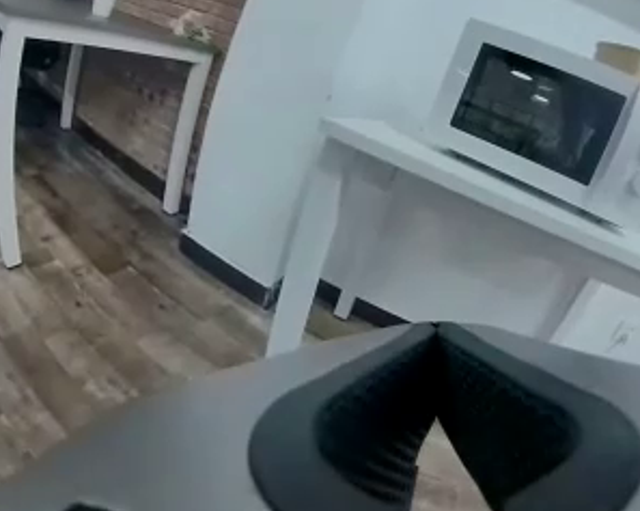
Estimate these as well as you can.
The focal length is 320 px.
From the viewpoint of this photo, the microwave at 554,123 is 39.3 cm away.
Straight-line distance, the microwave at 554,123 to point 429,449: 91.1 cm.
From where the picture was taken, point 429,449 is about 87.5 cm away.
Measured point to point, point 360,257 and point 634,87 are 97.5 cm apart.
